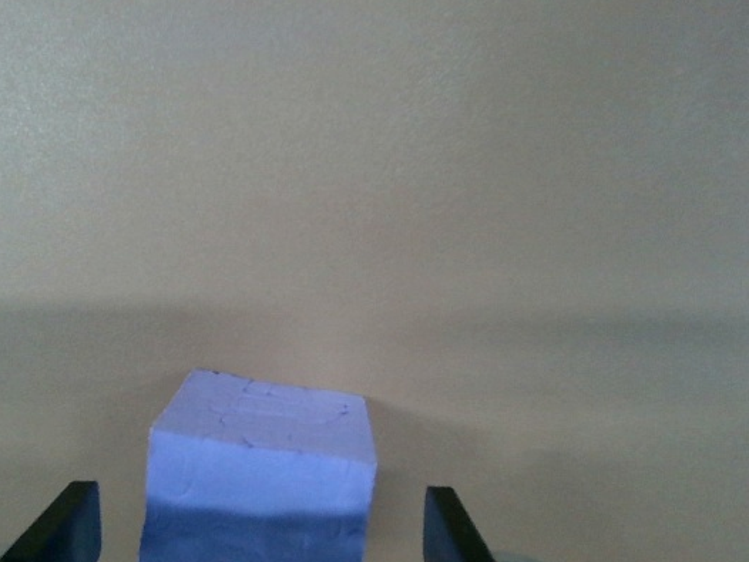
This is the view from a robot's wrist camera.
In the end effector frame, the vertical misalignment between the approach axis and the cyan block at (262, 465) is 0.024 m up.
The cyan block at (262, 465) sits 0.138 m from the camera.
